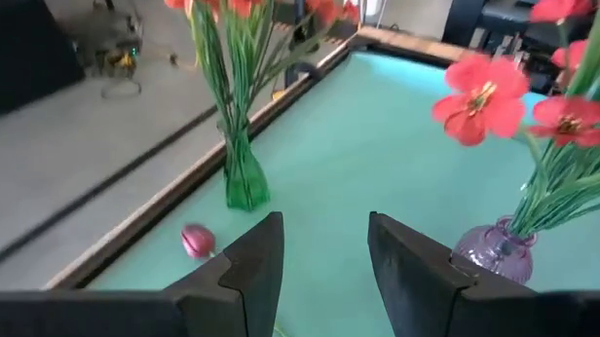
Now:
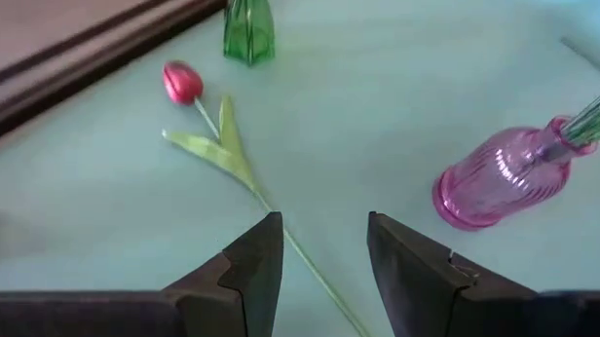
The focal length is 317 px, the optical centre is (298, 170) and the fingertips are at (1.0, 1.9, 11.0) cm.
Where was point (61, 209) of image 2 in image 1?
out of view
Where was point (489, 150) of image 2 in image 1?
[462, 251]
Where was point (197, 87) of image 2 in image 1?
[210, 242]
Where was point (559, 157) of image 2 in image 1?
[515, 250]
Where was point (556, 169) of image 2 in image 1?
[519, 259]
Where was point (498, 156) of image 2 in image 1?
[471, 254]
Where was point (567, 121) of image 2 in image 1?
[509, 220]
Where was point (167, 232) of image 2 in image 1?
out of view
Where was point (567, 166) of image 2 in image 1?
[526, 254]
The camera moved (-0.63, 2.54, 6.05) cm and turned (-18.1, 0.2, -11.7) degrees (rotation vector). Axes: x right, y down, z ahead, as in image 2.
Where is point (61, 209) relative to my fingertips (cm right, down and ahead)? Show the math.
Match in image 1: out of view, so can't triangulate
Estimated depth ≈ 27.0 cm
Right of the camera ≈ -20.5 cm
Down from the camera ≈ 3.4 cm
From the fingertips = (right, down, depth) − fingertips = (-20.5, 3.4, 27.0) − (1.0, 1.9, 11.0) = (-21.5, 1.5, 16.0) cm
Is that point where the fingertips would close? no
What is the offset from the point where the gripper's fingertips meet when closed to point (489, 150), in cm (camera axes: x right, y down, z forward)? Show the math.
Match in image 1: (462, 251)
Lens distortion: small
With the camera's turn undone = (462, 251) rotated by (18.1, -0.2, 11.7) degrees = (444, 180)
Disparity in x = 444 − 489 = -45 px
Pixels from centre = 444 − 298 = 146 px
Depth = (focal length × move right − pixels from centre × move ahead) / disparity = (317 × (-0.63) − 146 × 6.05) / (-45) = (-199.71 − 883.3) / (-45) = -1083.01 / (-45) = 24.1 cm
Right of the camera = (x − centre x) × depth / focal length = (489 − 298) × 24.1 / 317 = 14.5 cm
Down from the camera = (y − centre y) × depth / focal length = (150 − 170) × 24.1 / 317 = -1.5 cm
From the fingertips = (right, down, depth) − fingertips = (14.5, -1.5, 24.1) − (1.0, 1.9, 11.0) = (13.5, -3.4, 13.1) cm
Is that point where the fingertips would close? no
